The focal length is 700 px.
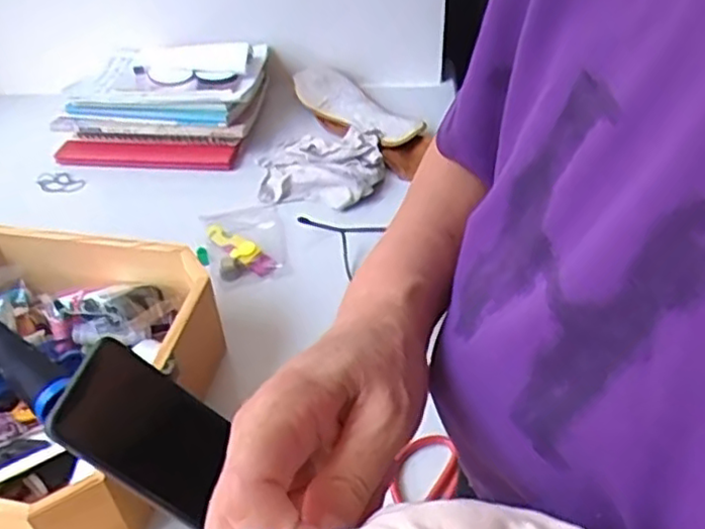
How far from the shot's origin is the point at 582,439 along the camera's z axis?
0.237 m

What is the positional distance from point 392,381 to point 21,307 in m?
0.454

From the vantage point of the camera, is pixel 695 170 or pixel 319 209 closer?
pixel 695 170

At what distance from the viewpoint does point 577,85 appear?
24.5 centimetres

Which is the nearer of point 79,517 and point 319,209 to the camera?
point 79,517

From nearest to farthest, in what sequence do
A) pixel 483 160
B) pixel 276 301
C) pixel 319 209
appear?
pixel 483 160 → pixel 276 301 → pixel 319 209

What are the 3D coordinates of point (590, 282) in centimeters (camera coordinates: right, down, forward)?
(7.5, 0.6, 22.1)

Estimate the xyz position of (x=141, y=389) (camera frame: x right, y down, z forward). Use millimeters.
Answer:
(-170, 101, 562)

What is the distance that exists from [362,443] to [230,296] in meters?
0.409

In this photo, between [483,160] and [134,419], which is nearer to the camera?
[483,160]

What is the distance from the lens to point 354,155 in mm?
787

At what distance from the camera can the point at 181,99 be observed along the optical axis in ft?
2.762

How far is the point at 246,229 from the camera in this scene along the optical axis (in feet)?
2.361

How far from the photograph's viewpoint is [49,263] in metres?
0.612

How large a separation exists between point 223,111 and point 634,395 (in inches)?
27.36

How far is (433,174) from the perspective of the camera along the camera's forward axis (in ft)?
1.318

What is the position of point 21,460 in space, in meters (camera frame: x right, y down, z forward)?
(-0.227, 0.135, 0.479)

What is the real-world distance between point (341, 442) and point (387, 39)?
94.4 cm

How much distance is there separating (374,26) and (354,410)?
925mm

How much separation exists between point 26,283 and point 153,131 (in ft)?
1.006

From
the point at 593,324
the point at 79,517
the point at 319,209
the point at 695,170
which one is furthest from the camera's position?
the point at 319,209

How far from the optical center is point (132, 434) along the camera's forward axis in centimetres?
58.9

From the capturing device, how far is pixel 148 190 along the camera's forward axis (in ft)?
2.873
